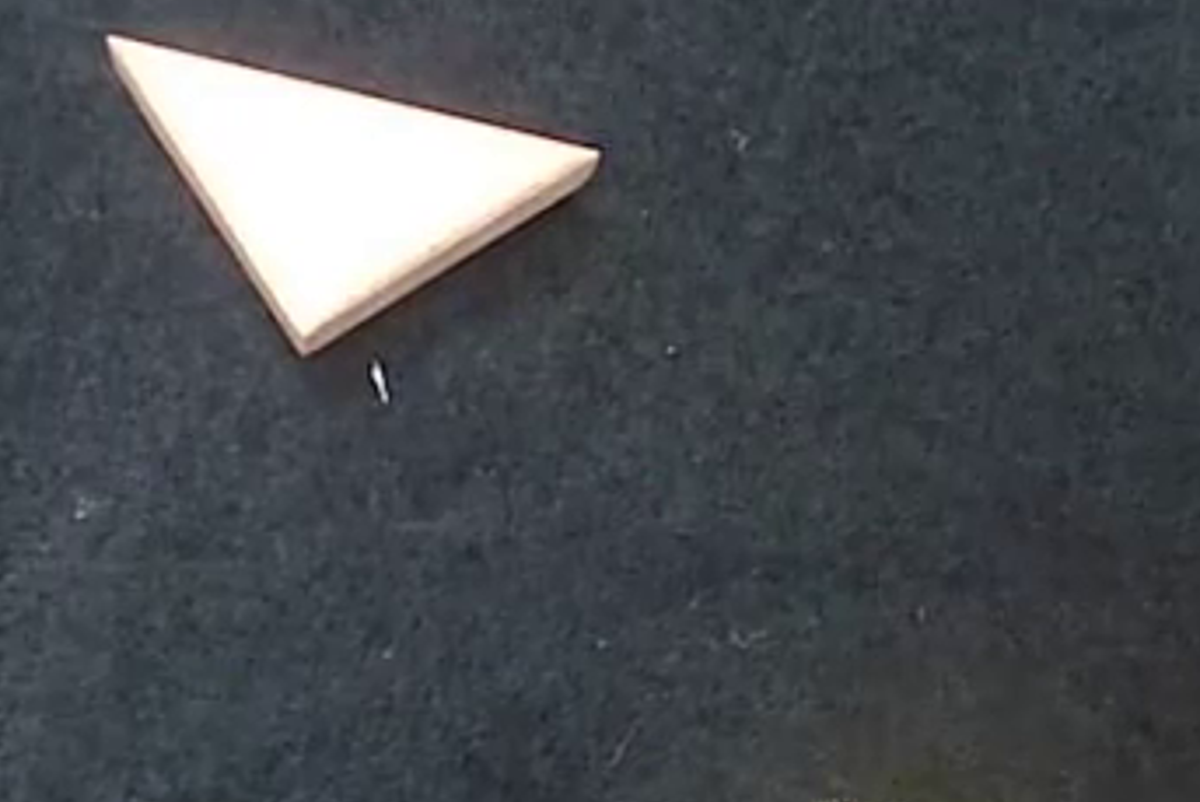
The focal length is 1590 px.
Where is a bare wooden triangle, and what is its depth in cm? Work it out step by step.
Pixel: (351, 169)
Opposite edges: (294, 347), (354, 91)
Apparent size = √((354 − 294)² + (347 − 91)²) = 263 px
Real size ≈ 2.6 cm
Distance = focal length × real size / apparent size = 1590 × 2.6 / 263 = 15.7 cm
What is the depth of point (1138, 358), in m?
0.17
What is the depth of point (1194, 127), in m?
0.17
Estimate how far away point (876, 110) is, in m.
0.17
